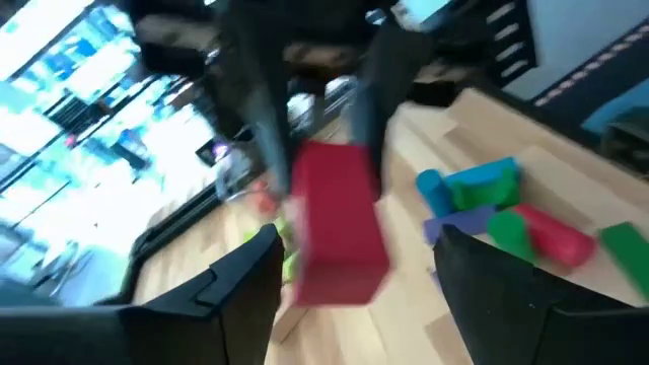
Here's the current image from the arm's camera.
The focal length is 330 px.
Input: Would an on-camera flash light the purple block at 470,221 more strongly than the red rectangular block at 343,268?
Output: No.
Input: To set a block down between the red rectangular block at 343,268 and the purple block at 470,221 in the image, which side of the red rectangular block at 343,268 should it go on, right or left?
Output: Right.
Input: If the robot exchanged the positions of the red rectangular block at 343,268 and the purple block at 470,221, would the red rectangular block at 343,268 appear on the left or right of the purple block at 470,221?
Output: Right.
